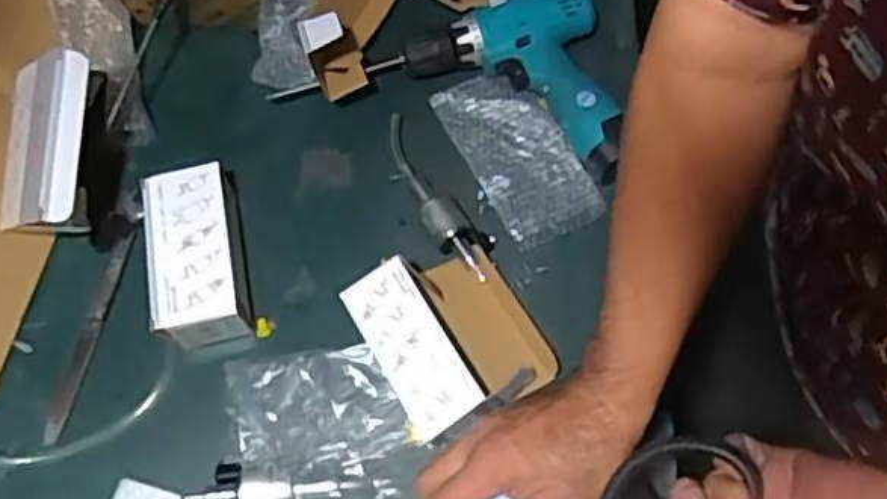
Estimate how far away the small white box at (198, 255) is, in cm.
68.7
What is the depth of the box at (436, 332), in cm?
65.6
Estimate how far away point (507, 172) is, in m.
0.76
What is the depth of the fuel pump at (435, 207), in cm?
73.1
